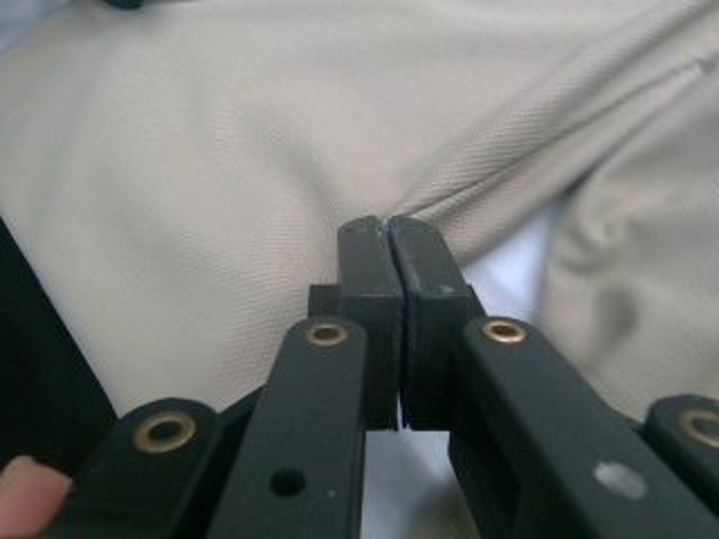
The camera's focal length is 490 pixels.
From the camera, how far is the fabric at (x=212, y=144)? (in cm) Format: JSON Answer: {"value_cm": 13.5}
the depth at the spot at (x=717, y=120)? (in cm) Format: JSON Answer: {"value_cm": 12.6}
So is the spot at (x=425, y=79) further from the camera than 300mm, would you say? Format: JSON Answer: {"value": false}
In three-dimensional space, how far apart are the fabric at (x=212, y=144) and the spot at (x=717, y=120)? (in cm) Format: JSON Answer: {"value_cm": 13.3}
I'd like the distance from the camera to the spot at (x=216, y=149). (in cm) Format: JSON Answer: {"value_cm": 13.4}
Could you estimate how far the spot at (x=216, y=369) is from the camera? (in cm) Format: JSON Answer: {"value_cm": 10.9}
